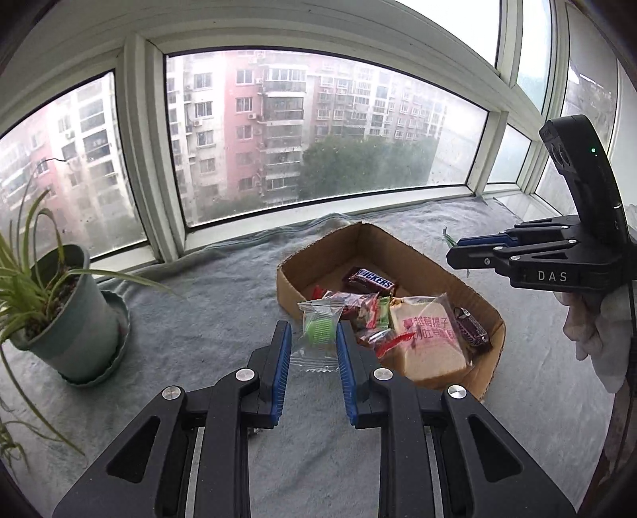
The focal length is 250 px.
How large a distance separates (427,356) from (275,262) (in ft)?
0.813

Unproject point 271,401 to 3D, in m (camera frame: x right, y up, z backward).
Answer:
(-0.013, -0.043, -0.067)

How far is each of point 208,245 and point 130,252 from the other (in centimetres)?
14.2

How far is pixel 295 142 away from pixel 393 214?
26.5cm

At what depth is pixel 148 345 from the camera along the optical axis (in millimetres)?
238

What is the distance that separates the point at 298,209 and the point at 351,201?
12.0 centimetres

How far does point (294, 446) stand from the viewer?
18.4 centimetres

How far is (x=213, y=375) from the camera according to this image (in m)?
0.229

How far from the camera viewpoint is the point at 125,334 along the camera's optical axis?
0.231 meters

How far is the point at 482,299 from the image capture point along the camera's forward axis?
261 mm

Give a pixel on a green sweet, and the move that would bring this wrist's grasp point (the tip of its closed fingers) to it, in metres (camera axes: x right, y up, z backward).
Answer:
(317, 329), offset (0.002, 0.002, 0.008)

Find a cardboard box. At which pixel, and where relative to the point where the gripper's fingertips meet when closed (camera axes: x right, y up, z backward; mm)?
[490, 315], offset (230, -31, -124)

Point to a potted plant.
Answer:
(60, 315)

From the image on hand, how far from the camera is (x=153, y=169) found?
0.243 meters

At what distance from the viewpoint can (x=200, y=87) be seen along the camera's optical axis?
0.781 feet

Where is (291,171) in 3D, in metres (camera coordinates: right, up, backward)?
(-0.039, 0.163, -0.404)

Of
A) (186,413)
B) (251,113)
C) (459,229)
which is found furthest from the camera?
(459,229)

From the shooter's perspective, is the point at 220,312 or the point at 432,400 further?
the point at 220,312

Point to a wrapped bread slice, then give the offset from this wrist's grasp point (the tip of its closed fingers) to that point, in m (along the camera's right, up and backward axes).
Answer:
(430, 343), offset (0.126, -0.049, -0.102)

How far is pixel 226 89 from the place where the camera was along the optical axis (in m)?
0.259

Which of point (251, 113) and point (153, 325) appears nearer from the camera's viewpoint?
point (153, 325)
